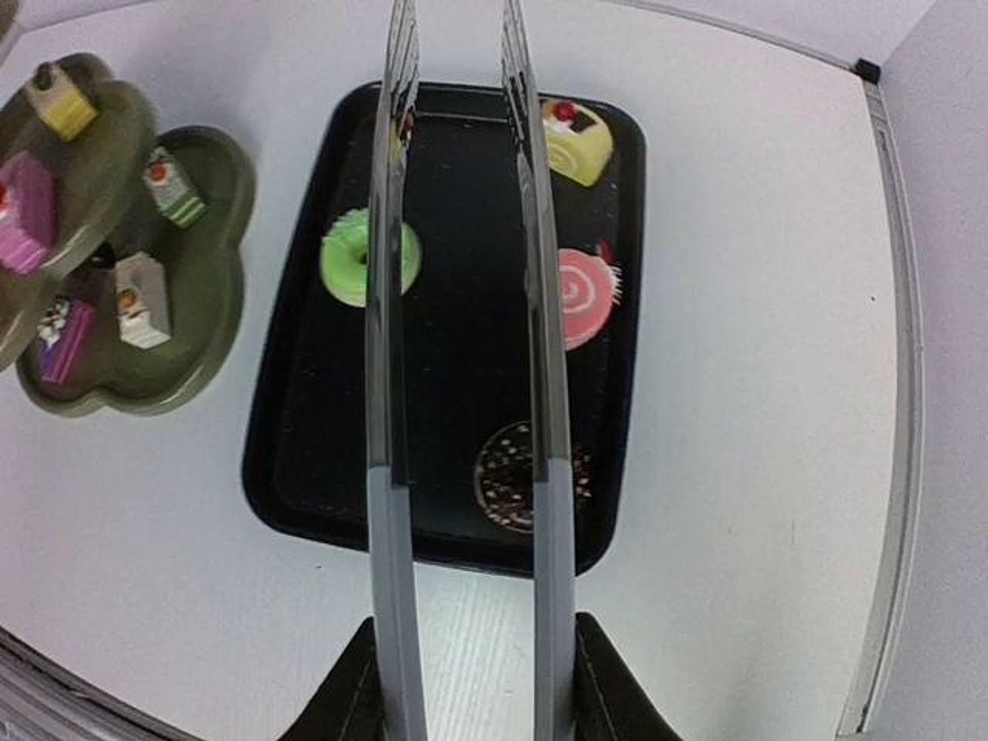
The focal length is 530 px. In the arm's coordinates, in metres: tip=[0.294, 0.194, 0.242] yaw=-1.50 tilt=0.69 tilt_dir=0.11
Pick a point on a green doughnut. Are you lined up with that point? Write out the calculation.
Green doughnut: at (345, 243)
Spot straight below the gripper: (493, 538)
Gap right in the image: about -0.094 m
Gap up in the image: about 0.192 m
Image right, in the arm's axes = (cos(yaw), sin(yaw)) = (cos(-1.50), sin(-1.50)) = (0.071, -0.997)
Image up, in the arm's axes = (-sin(yaw), cos(yaw)) = (0.997, 0.071)
Move = gap right * image right + gap up * image up = -0.094 * (0.071, -0.997) + 0.192 * (0.997, 0.071) = (0.185, 0.107) m
Target = tip + move = (0.294, 0.194) + (0.185, 0.107) = (0.479, 0.301) m
Distance to move = sqrt(0.185^2 + 0.107^2) = 0.214 m
Lined up (within 0.02 m)? 0.214 >= 0.02, so no
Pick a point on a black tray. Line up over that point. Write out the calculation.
Black tray: at (465, 304)
Spot straight below the gripper: (493, 538)
Gap right in the image: about -0.015 m
Gap up in the image: about 0.155 m
Image right, in the arm's axes = (cos(yaw), sin(yaw)) = (cos(-1.50), sin(-1.50)) = (0.071, -0.997)
Image up, in the arm's axes = (-sin(yaw), cos(yaw)) = (0.997, 0.071)
Move = gap right * image right + gap up * image up = -0.015 * (0.071, -0.997) + 0.155 * (0.997, 0.071) = (0.153, 0.026) m
Target = tip + move = (0.294, 0.194) + (0.153, 0.026) = (0.447, 0.220) m
Distance to move = sqrt(0.153^2 + 0.026^2) = 0.155 m
Lined up before the move (within 0.02 m)? 0.155 >= 0.02, so no
